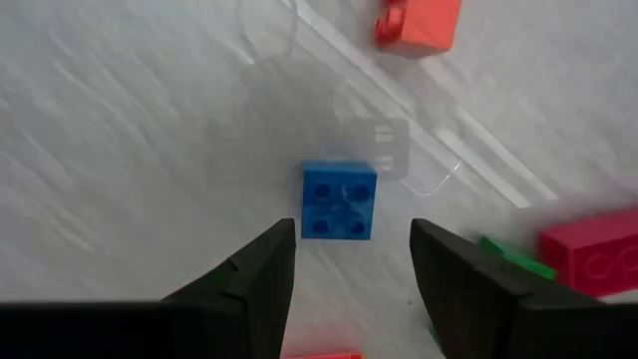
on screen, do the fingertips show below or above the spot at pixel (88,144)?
below
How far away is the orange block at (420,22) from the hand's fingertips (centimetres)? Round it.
8 centimetres
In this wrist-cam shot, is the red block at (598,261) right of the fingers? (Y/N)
Y
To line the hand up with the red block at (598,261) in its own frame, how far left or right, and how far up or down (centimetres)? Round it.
12 centimetres right; 4 centimetres down
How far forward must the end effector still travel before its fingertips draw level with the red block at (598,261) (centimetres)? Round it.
4 centimetres
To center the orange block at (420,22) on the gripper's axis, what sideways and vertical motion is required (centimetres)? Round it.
3 centimetres right; 7 centimetres up
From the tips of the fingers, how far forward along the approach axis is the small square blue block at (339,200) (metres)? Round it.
0.04 metres
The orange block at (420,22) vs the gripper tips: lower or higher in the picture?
higher
